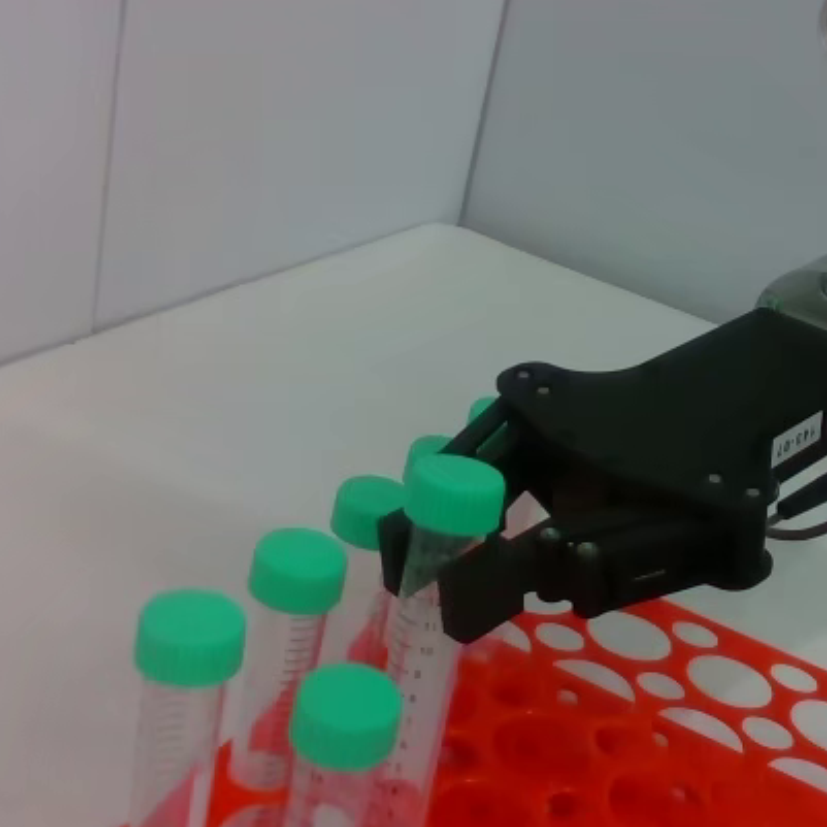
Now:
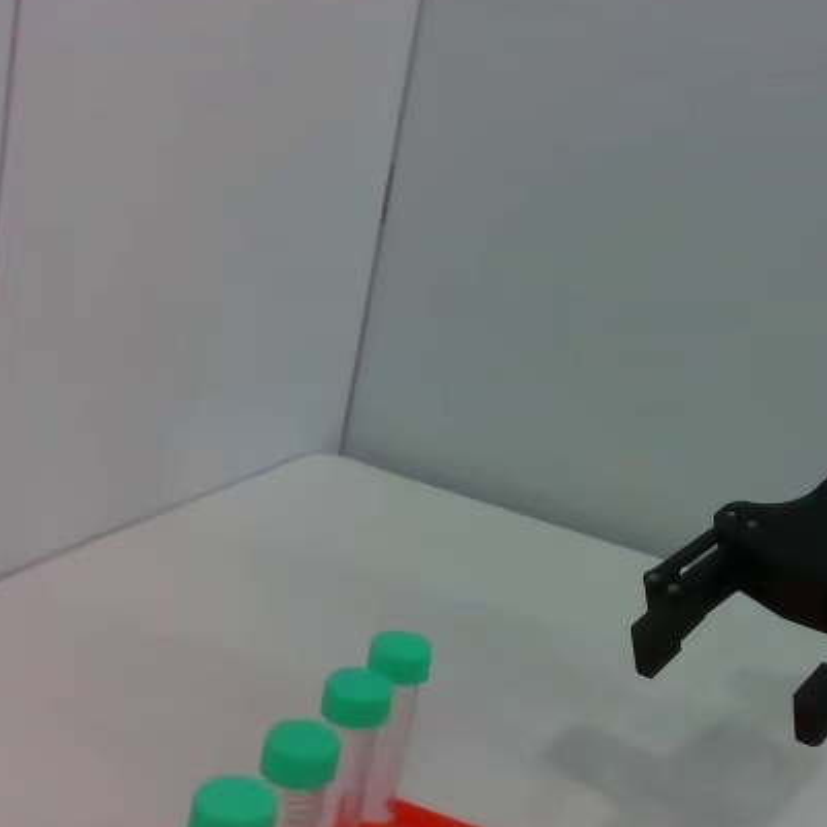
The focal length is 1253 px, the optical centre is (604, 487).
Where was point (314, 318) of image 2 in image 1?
[440, 71]
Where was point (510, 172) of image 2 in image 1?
out of view
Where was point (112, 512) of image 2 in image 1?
[238, 259]
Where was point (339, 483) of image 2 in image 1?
[459, 251]
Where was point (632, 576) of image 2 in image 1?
hidden
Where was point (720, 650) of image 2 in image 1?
out of view
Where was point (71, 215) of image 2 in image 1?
out of view
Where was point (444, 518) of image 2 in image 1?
[564, 293]
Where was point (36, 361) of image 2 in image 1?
[166, 89]
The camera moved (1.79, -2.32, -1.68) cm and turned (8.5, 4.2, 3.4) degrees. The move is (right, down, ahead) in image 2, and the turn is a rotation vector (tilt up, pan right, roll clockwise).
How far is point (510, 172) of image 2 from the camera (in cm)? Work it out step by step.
In image 1: out of view, so can't triangulate
Depth: about 89.4 cm
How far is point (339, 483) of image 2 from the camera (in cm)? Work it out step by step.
In image 1: (459, 251)
Lens distortion: small
Corrected for the turn = (459, 251) rotated by (-8.5, -4.2, -3.4) degrees = (360, 450)
Parallax in y = 450 - 483 = -33 px
Pixels from centre = 450 - 487 = -37 px
Depth = (focal length * move down - pixels from centre * move ahead) / parallax = (1253 * (-2.32) - (-37) * (-1.68)) / (-33) = (-2906.96 - 62.16) / (-33) = -2969.12 / (-33) = 90.0 cm
